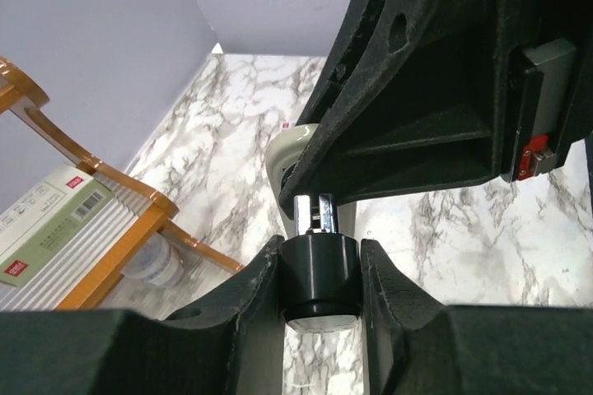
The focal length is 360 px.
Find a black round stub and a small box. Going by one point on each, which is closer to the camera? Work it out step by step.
Black round stub: at (319, 255), depth ≈ 12.3 cm
Small box: at (38, 225), depth ≈ 31.3 cm
Compare the depths: 12.3 < 31.3
Closer to the camera: black round stub
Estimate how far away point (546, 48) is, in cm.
8.7
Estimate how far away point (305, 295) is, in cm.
11.8
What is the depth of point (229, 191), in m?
0.55
